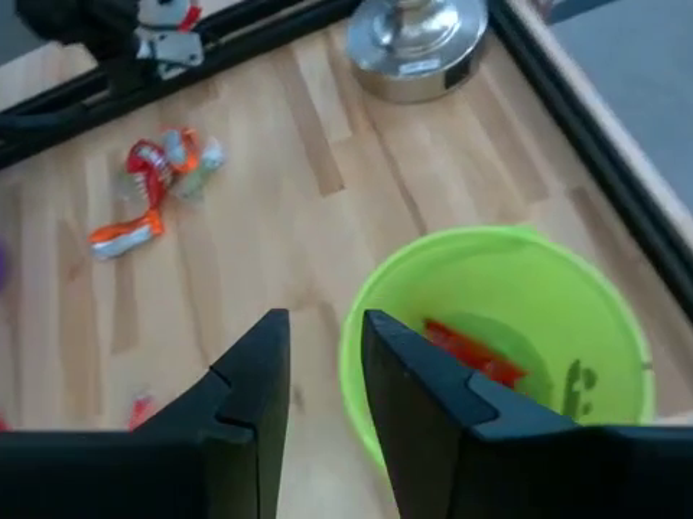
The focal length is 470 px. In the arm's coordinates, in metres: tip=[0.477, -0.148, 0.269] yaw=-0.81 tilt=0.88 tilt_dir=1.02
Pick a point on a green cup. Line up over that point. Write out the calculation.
Green cup: pixel (488, 280)
Spot straight below the gripper: (415, 445)
Offset right in the picture ≈ 0.061 m
Offset up in the picture ≈ 0.092 m
Picture right, in the arm's axes = (cos(yaw), sin(yaw)) = (cos(-0.81), sin(-0.81)) = (0.689, -0.724)
Picture up, in the arm's axes = (-sin(yaw), cos(yaw)) = (0.724, 0.689)
Move = offset right × picture right + offset up × picture up = 0.061 × (0.689, -0.724) + 0.092 × (0.724, 0.689) = (0.109, 0.019) m
Target = tip + move = (0.477, -0.148) + (0.109, 0.019) = (0.586, -0.129) m
Distance to move = √(0.109² + 0.019²) = 0.111 m
Lined up before the move (within 0.02 m)? 0.111 ≥ 0.02, so no
